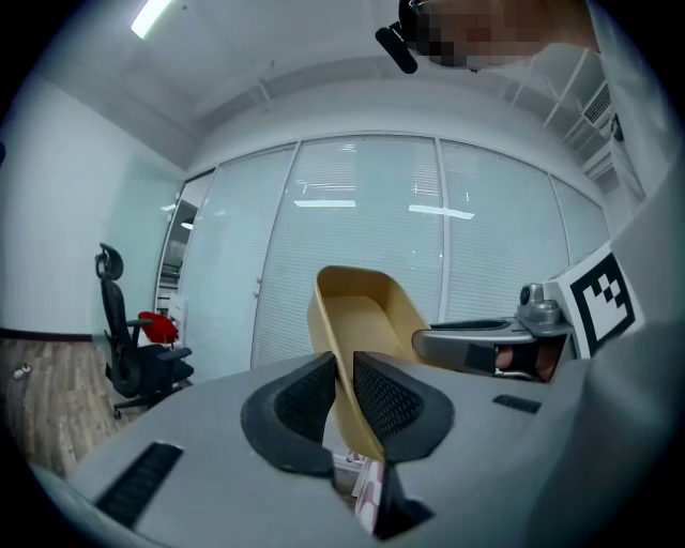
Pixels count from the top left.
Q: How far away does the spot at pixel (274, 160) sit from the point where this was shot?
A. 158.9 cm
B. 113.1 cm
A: B.
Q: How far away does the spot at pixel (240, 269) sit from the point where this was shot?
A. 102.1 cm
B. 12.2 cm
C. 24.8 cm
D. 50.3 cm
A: A.
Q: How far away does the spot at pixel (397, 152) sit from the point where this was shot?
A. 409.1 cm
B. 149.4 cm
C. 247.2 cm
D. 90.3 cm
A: D.
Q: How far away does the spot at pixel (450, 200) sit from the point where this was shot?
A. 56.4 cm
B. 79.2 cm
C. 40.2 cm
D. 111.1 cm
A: B.
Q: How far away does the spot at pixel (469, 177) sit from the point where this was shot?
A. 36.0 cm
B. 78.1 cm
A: B.
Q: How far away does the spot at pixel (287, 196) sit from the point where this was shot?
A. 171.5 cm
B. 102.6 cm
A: B.
